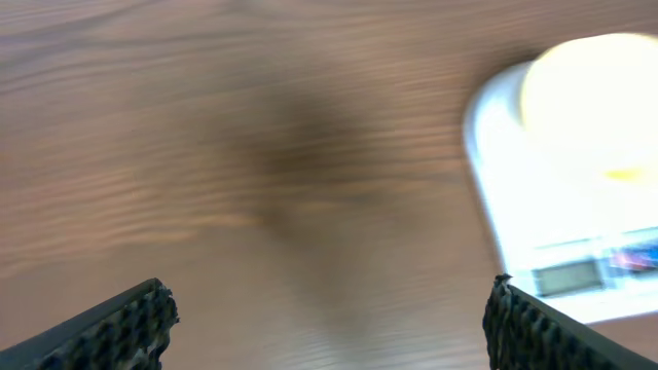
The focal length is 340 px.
### Report the depth value at the scale at [577, 230]. Tell me briefly.
Roughly 26.8 cm.

### The scale at [577, 230], left or right of the fingertips, and how much? Tell me briefly.
Something like 19.9 cm right.

